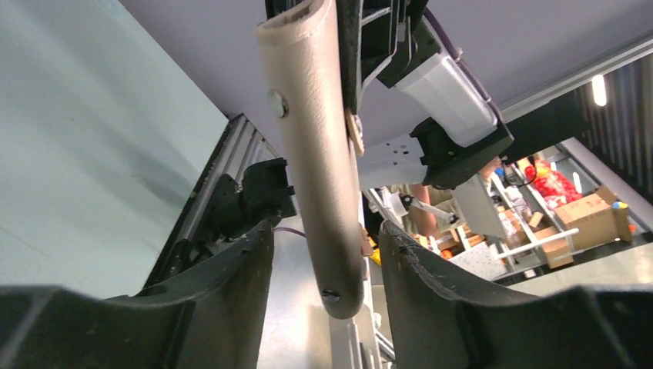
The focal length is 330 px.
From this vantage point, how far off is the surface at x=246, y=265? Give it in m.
~0.108 metres
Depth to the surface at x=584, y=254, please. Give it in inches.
~143.6 inches
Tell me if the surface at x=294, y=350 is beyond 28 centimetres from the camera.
yes
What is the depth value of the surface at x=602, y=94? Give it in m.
~4.051 metres
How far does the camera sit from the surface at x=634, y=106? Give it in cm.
~367.0 centimetres
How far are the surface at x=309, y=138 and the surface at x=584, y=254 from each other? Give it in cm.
~462.7 centimetres
